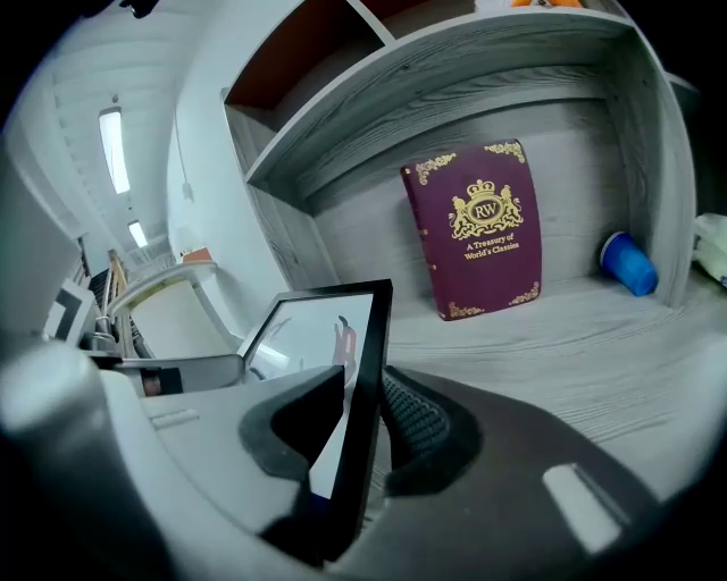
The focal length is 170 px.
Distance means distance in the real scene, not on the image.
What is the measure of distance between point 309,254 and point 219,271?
3.396 ft

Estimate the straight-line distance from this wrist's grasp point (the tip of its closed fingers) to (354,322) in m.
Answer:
0.034

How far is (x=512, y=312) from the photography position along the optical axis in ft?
0.634

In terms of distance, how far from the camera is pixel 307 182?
0.324 meters

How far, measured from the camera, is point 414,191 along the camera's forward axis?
0.617 ft

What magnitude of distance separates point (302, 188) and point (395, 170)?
0.209 metres

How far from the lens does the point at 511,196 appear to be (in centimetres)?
15.5

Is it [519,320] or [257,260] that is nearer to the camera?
[519,320]

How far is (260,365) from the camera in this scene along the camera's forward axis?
0.423 ft

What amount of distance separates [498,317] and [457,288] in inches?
2.86

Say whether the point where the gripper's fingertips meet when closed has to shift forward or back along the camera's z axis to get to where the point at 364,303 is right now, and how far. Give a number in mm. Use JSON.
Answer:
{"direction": "forward", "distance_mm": 31}

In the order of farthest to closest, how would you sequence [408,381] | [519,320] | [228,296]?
[228,296], [519,320], [408,381]

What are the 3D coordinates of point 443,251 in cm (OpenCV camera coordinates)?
(10.2, -4.5, 20.6)

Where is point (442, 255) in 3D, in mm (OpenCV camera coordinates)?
(101, -39, 208)

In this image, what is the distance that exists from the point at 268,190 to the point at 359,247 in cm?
22.0

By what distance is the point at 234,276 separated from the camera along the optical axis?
32.61 inches

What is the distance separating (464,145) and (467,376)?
301 millimetres

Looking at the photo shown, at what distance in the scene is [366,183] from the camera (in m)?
0.287

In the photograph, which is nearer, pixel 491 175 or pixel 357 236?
pixel 491 175

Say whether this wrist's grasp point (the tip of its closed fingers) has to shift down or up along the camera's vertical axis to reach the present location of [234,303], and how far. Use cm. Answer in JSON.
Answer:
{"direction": "down", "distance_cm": 7.1}

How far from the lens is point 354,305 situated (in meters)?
0.138

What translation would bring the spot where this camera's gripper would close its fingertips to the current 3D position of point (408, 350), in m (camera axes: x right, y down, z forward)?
(0.063, 0.029, 0.100)

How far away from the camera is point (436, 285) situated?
0.229 meters

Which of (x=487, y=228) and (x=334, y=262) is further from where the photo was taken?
(x=334, y=262)

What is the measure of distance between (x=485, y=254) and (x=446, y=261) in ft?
0.169

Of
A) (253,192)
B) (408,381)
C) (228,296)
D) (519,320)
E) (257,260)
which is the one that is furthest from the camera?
(228,296)

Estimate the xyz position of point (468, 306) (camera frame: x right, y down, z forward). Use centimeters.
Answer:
(14.9, 3.0, 22.1)
